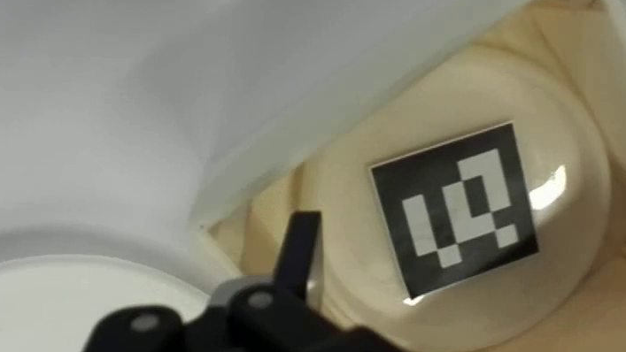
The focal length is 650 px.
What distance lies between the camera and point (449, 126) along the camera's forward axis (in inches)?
9.44

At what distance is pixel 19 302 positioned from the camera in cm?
23.9

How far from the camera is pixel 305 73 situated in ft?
0.763

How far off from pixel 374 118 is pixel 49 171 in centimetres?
11.5

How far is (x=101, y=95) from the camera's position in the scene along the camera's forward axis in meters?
0.229

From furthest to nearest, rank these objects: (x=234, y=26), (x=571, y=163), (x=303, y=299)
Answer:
(x=571, y=163) → (x=234, y=26) → (x=303, y=299)

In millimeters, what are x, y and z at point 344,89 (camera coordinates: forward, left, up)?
(217, -11, 29)

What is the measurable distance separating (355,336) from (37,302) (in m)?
0.176

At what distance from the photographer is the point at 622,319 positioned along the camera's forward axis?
250 millimetres

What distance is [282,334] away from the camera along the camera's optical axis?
106 millimetres

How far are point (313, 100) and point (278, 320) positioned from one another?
130mm

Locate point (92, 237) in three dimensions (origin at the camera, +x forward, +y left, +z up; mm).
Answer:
(244, 79, -22)

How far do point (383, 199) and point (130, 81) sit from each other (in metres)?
0.100

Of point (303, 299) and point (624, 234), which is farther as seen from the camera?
point (624, 234)

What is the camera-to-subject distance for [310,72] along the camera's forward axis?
0.763ft

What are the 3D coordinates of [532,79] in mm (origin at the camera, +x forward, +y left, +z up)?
(236, -83, 37)

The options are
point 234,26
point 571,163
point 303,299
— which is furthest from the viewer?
point 571,163

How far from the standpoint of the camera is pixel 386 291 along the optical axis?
0.847 feet

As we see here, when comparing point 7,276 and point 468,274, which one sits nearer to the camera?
point 7,276

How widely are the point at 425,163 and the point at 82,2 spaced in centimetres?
13.1

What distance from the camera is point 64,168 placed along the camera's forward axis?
236 millimetres

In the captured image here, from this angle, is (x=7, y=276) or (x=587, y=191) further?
(x=587, y=191)

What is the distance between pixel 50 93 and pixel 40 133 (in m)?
0.015
